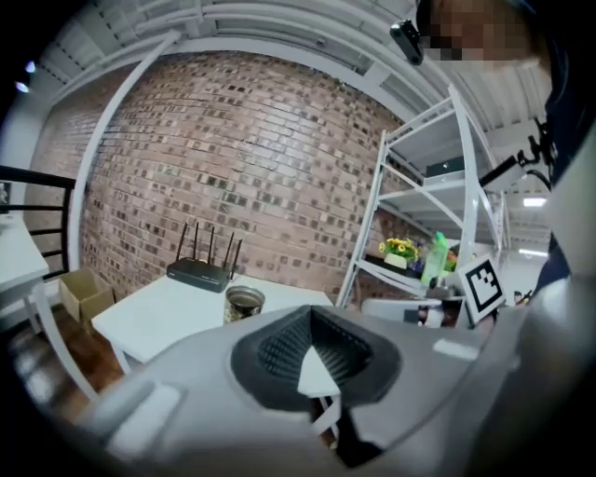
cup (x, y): [243, 303]
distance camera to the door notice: Door notice not visible
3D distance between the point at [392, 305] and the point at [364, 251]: 81.9cm
